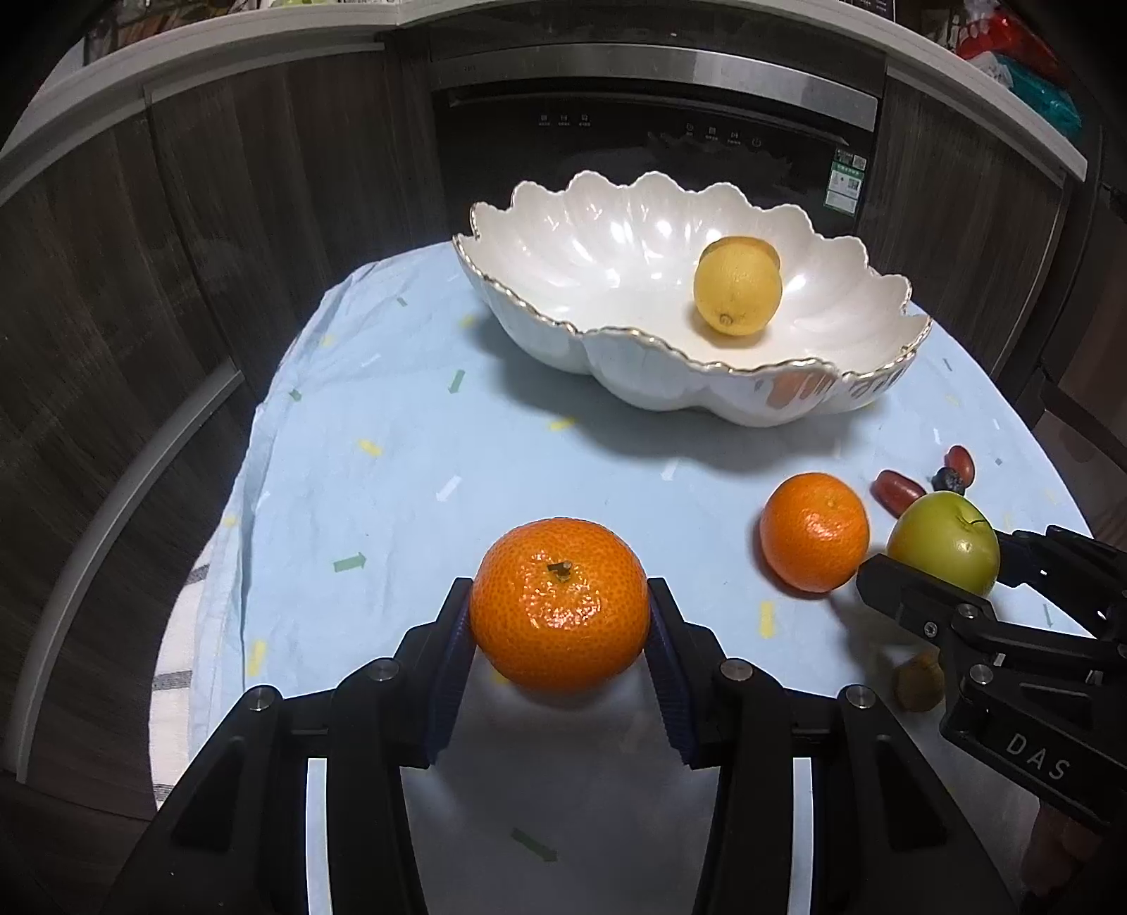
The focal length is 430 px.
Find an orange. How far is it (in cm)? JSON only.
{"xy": [557, 595], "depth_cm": 9.3}
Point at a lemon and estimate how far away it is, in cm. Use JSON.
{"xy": [737, 284], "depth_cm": 20.5}
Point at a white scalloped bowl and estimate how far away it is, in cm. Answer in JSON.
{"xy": [584, 271], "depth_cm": 28.6}
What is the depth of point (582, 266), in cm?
28.7
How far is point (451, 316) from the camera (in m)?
0.265
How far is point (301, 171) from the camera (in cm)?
34.1
